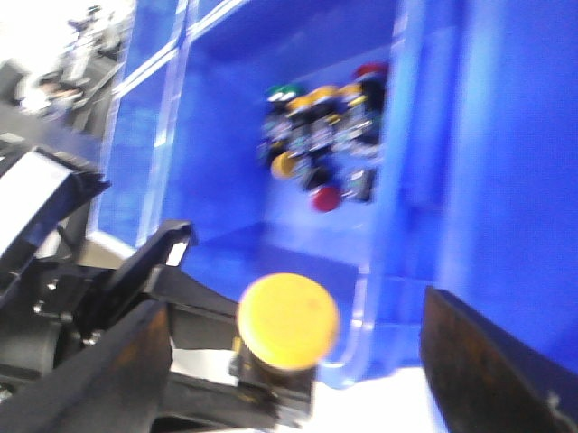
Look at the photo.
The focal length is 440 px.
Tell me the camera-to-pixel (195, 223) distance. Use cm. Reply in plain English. 63 cm from the camera.
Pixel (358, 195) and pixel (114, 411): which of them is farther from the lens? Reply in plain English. Pixel (358, 195) sits farther back.
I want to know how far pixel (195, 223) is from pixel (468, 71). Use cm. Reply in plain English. The distance is about 47 cm.
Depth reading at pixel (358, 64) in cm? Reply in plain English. 53 cm from the camera.
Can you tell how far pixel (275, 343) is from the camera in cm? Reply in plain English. That's 16 cm.
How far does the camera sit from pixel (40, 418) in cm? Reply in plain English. It's roughly 7 cm from the lens.
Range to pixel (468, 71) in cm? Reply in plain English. That's 22 cm.
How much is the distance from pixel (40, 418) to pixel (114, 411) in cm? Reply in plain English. approx 2 cm
